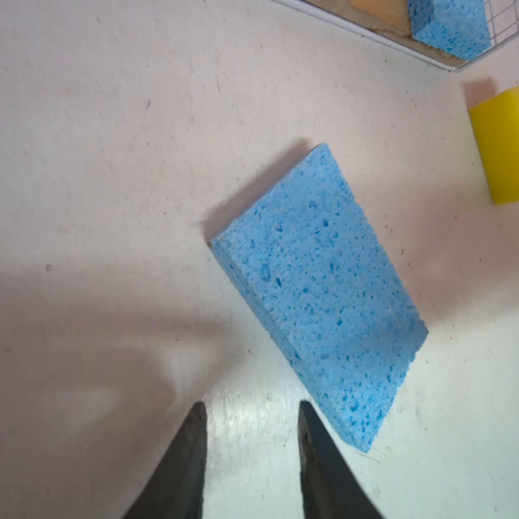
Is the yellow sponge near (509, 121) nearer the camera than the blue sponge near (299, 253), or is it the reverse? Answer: blue sponge
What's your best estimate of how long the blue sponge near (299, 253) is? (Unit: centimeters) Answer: 11.7
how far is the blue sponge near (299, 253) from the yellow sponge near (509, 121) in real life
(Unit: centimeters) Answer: 23.8
